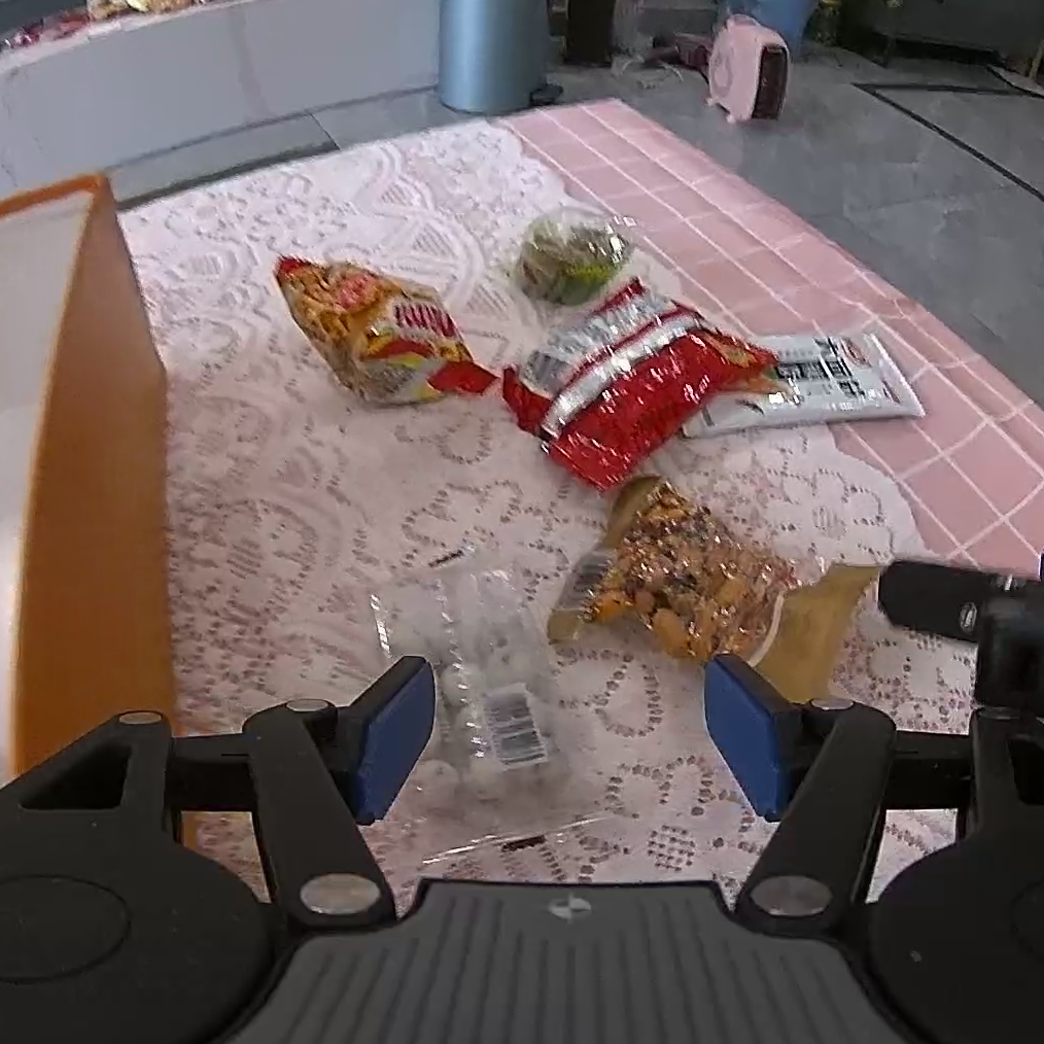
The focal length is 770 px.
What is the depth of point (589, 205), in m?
0.47
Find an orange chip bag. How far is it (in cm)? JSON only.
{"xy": [376, 327], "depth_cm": 29.2}
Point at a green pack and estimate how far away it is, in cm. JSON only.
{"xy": [573, 261], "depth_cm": 36.5}
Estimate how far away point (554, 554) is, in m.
0.30
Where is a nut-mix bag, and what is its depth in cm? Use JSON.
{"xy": [695, 575], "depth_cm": 26.8}
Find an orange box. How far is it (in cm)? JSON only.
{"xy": [98, 461], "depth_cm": 20.9}
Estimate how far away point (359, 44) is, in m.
1.42
